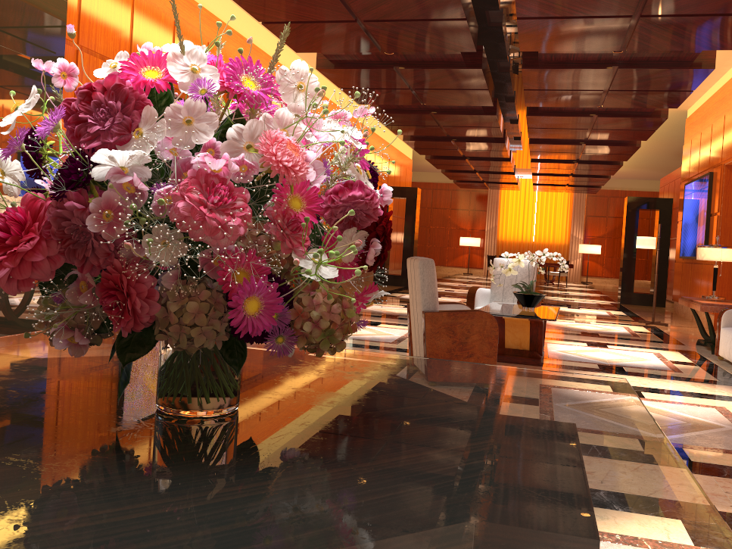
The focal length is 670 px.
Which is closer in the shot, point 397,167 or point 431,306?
point 431,306

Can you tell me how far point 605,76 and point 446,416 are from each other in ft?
26.2

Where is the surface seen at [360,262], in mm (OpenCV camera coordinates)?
(-9, -20, 1100)

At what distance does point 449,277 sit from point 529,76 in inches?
608

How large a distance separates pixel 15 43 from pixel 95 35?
1092 millimetres

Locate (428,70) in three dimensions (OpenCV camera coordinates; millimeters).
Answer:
(787, -2591, 8419)

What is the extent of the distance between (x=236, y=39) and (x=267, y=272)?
29.2 ft

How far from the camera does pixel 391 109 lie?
450 inches

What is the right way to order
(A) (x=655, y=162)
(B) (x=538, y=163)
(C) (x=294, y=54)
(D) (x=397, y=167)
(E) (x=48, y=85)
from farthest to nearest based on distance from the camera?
1. (A) (x=655, y=162)
2. (D) (x=397, y=167)
3. (B) (x=538, y=163)
4. (C) (x=294, y=54)
5. (E) (x=48, y=85)

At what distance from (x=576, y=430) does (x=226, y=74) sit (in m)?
0.83

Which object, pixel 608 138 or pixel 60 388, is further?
pixel 608 138

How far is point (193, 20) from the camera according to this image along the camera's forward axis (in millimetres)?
8017

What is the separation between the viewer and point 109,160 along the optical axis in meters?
0.91

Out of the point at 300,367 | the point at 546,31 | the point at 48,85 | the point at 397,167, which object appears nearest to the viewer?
the point at 300,367

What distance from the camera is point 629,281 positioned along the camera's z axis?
50.7ft

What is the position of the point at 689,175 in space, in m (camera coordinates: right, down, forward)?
(6.27, -1.92, 12.89)

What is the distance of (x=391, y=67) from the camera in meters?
8.48

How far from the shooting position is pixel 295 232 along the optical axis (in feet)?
3.17

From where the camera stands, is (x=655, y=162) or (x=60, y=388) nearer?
(x=60, y=388)

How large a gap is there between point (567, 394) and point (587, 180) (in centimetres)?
1936

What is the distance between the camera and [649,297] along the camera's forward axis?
1534 centimetres

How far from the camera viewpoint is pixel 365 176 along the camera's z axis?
1157mm

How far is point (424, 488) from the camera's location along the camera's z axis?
0.86 meters
